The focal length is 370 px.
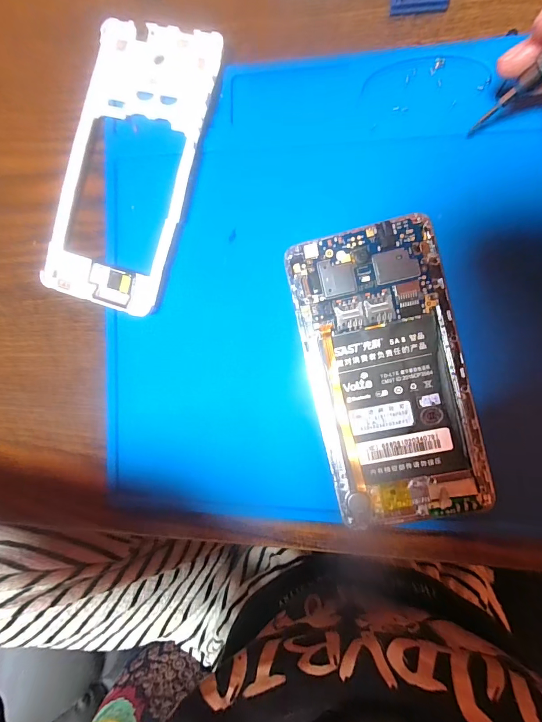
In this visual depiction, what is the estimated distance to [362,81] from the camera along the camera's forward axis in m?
0.181

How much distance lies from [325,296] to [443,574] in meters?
0.342

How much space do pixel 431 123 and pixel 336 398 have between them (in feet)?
0.454

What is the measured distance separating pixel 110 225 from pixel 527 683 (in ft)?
0.972

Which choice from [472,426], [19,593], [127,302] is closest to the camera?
[472,426]

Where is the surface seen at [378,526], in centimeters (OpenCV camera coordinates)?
(5.3, 8.1, 18.2)

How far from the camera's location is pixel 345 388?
181 millimetres

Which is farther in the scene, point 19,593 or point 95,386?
point 19,593

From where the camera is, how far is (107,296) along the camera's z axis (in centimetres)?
19.6

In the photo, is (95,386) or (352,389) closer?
(352,389)

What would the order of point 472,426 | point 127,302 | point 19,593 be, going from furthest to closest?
point 19,593 > point 127,302 > point 472,426

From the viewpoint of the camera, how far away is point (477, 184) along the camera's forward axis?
17.9 cm

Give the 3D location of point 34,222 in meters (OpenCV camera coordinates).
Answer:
(-0.134, -0.078, 0.211)

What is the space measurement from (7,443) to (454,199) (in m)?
0.276

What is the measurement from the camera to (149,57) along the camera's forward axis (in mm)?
192

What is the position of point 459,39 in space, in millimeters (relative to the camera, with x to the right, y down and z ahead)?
(89, -152, 176)

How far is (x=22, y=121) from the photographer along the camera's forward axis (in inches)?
8.34

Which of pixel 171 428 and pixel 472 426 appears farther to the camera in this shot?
pixel 171 428

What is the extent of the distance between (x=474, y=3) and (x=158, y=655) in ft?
1.982

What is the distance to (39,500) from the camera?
21.4 cm

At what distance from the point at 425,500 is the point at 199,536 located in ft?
0.387

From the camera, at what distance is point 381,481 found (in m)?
0.179

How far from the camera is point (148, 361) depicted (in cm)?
20.3
